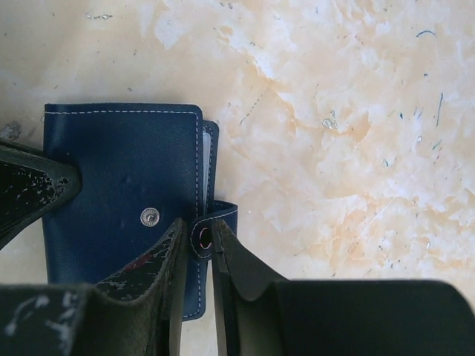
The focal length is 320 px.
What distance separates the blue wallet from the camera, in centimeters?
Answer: around 14.3cm
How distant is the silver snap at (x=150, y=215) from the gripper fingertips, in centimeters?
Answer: around 2.4cm
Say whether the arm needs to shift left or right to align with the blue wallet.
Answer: left
